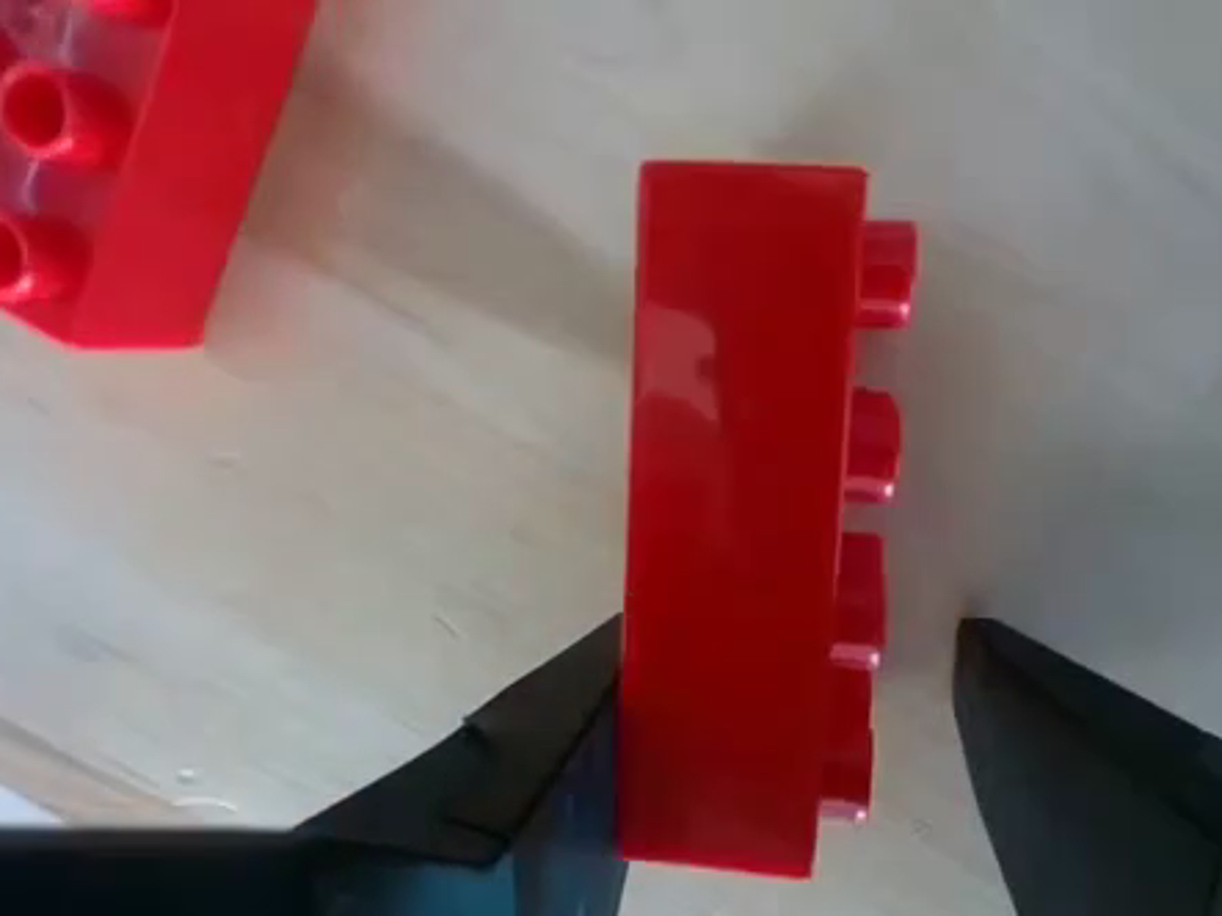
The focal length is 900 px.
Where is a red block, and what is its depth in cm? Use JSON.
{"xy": [740, 525], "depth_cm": 8.0}
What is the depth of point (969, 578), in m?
0.099
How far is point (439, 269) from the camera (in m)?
0.102
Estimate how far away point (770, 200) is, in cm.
7.5
